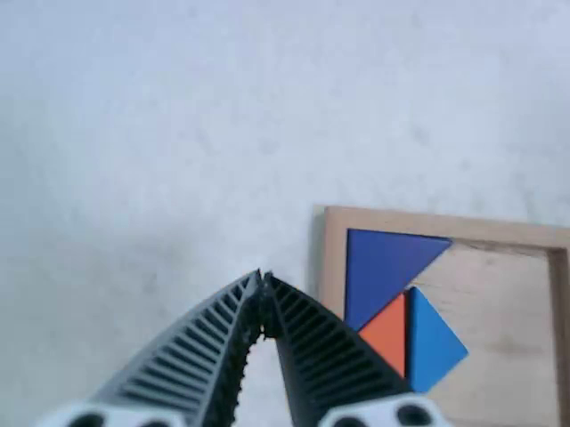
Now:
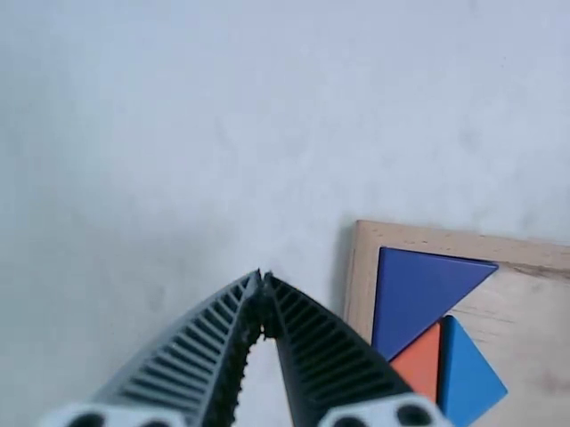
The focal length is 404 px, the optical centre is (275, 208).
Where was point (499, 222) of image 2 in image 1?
[451, 205]
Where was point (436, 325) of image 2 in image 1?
[401, 296]
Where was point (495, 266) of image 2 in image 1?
[449, 241]
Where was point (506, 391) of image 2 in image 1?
[466, 353]
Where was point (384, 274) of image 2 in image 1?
[352, 253]
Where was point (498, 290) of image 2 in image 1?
[454, 264]
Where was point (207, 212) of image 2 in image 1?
[191, 207]
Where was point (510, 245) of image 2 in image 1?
[462, 223]
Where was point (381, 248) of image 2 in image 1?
[349, 230]
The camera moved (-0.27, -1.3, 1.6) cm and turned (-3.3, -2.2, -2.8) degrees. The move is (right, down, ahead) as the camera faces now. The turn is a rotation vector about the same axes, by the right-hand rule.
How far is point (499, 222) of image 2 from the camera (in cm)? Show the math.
In image 1: (451, 205)
Lens distortion: small
Without the rotation = (451, 205) rotated by (3.3, 2.2, 2.8) degrees = (471, 191)
Disparity in y = 191 − 222 = -31 px
Pixels from centre = 191 − 208 = -17 px
Depth = (focal length × move down − pixels from centre × move ahead) / disparity = (404 × (-1.3) − (-17) × 1.6) / (-31) = (-525.2 − (-27.2)) / (-31) = -498 / (-31) = 16.1 cm
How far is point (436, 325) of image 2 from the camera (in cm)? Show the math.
In image 1: (401, 296)
Lens distortion: small
Without the rotation = (401, 296) rotated by (3.3, 2.2, 2.8) degrees = (413, 279)
Disparity in y = 279 − 325 = -46 px
Pixels from centre = 279 − 208 = 71 px
Depth = (focal length × move down − pixels from centre × move ahead) / disparity = (404 × (-1.3) − 71 × 1.6) / (-46) = (-525.2 − 113.6) / (-46) = -638.8 / (-46) = 13.9 cm
